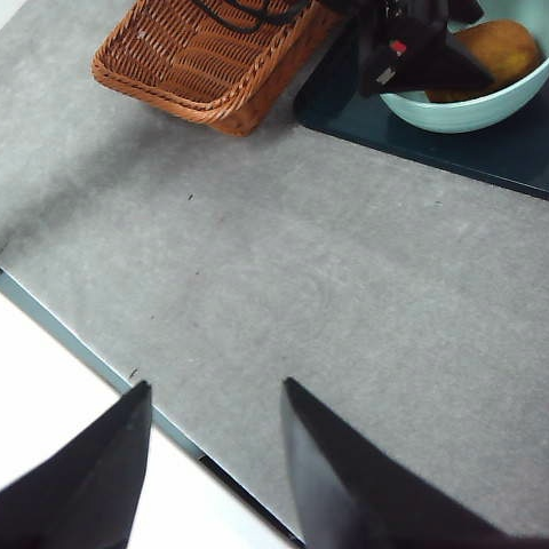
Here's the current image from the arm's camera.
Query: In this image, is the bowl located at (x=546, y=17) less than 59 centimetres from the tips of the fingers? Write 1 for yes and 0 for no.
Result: 1
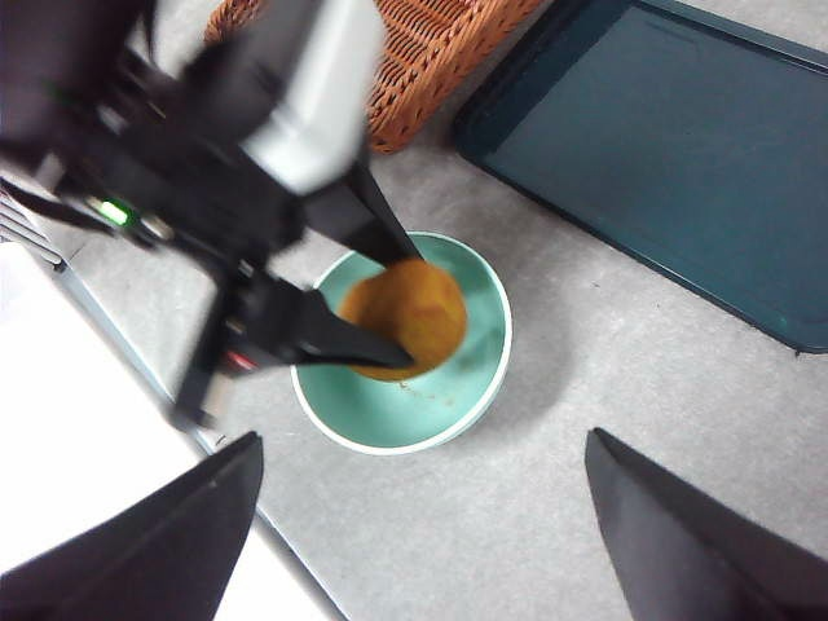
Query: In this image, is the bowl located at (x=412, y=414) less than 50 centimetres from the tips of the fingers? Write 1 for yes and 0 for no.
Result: 1
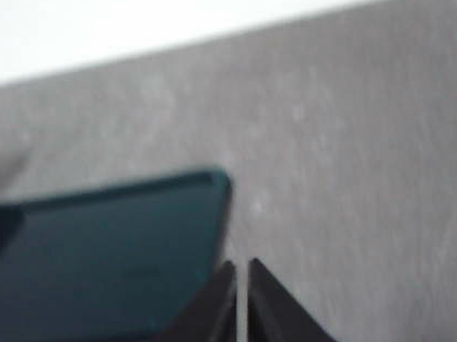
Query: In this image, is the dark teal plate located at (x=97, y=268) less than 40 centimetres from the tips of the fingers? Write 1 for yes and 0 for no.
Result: 1
